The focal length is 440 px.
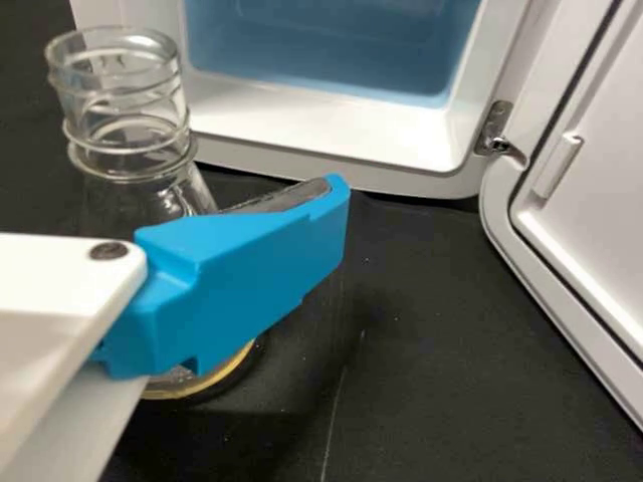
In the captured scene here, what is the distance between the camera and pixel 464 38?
32.2 centimetres

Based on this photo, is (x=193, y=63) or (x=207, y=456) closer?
(x=207, y=456)

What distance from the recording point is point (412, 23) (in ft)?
1.378

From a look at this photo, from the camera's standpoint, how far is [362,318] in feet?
0.740

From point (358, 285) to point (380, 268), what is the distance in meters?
0.020

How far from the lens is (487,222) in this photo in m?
0.268

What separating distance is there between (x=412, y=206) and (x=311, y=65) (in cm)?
16.8

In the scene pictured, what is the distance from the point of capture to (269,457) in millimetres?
174

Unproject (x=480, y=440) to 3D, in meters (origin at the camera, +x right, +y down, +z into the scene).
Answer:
(0.069, 0.084, 0.187)

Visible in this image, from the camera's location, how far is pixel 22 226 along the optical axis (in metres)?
0.248

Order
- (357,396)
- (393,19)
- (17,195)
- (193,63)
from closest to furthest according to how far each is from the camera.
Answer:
(357,396) → (17,195) → (193,63) → (393,19)

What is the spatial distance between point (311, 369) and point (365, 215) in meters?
0.117

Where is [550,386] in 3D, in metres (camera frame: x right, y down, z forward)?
(0.110, 0.068, 0.209)

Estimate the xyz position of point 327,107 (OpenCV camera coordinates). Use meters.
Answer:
(0.007, -0.101, 0.330)

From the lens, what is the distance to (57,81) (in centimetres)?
11.4

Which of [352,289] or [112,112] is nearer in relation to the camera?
[112,112]

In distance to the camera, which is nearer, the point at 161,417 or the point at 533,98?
the point at 161,417

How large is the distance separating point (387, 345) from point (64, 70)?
172mm

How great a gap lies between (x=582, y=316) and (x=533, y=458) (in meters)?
0.071

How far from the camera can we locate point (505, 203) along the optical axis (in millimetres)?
252

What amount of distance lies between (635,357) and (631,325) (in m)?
0.014

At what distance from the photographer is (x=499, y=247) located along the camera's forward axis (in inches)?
10.40

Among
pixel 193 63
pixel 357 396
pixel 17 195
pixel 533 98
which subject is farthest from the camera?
pixel 193 63
